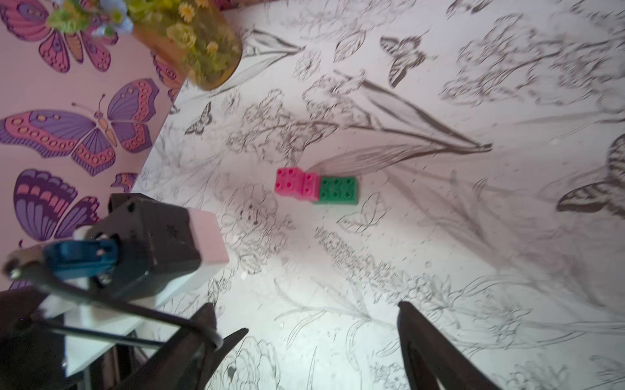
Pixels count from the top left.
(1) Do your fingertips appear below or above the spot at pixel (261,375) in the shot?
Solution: Above
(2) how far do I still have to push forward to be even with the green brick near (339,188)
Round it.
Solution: 20 centimetres
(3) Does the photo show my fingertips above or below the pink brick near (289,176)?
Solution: Below
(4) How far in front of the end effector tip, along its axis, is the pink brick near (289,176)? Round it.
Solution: 19 centimetres
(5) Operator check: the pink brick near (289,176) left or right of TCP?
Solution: Left
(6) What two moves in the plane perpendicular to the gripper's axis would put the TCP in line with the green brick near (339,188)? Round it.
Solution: Right by 4 centimetres and down by 4 centimetres
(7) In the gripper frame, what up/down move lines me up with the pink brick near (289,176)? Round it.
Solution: Down by 2 centimetres
